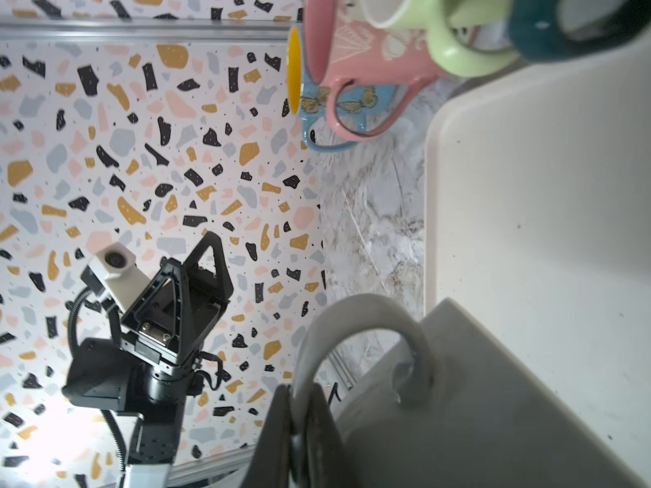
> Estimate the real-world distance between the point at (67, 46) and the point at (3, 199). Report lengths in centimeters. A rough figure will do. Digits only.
34
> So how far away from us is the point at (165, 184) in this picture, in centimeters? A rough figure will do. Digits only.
63
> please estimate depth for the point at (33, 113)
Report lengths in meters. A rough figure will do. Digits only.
0.53
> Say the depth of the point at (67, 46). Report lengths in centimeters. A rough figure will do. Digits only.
53
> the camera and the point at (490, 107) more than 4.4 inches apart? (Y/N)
Y.
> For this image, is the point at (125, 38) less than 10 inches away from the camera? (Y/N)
N.
